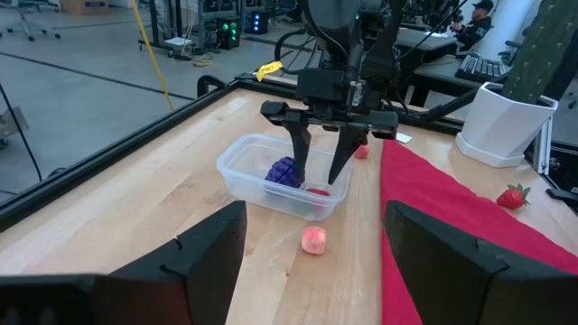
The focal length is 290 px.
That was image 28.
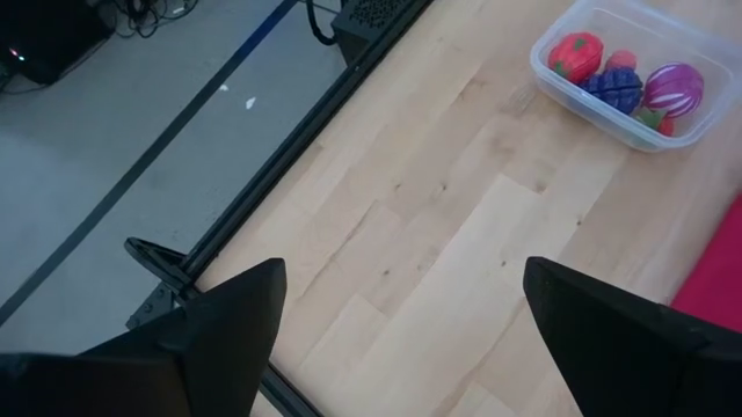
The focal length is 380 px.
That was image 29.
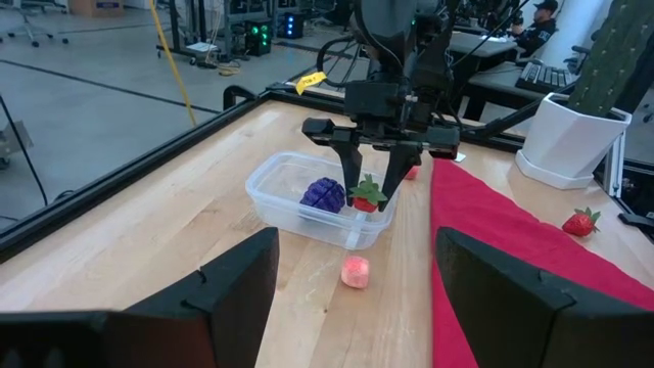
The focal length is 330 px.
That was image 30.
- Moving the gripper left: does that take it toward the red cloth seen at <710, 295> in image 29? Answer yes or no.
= no
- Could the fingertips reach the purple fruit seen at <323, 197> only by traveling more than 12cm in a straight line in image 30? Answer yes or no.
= yes
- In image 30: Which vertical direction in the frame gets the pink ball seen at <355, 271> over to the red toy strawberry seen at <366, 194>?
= up
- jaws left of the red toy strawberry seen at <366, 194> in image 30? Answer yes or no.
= yes
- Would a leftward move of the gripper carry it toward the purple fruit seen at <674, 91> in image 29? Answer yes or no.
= no
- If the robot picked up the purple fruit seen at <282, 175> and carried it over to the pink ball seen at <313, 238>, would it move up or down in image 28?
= down
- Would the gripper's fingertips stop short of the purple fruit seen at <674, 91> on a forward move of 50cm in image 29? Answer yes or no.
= no
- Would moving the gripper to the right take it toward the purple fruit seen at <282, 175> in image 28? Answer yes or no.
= no
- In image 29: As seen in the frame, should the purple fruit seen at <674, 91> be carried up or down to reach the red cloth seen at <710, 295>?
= down
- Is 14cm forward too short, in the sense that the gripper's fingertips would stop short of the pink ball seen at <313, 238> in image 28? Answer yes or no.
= yes
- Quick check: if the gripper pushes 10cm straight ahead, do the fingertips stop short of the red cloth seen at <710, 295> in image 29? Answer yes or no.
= yes
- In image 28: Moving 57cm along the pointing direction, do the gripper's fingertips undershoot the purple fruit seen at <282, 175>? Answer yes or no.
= no
